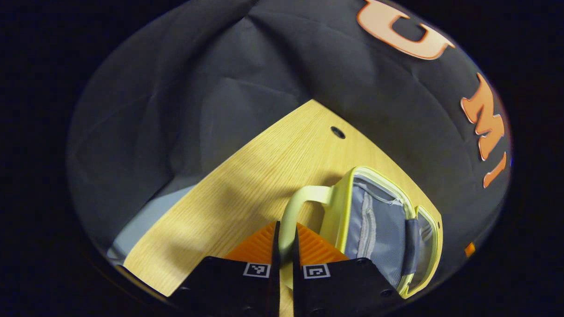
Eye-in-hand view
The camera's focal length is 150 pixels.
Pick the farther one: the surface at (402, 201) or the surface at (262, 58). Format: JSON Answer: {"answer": "surface at (262, 58)"}
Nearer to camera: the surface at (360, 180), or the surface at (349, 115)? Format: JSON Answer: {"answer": "surface at (360, 180)"}
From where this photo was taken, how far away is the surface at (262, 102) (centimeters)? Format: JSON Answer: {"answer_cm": 55.4}
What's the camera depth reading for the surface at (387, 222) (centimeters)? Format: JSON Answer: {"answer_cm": 23.0}
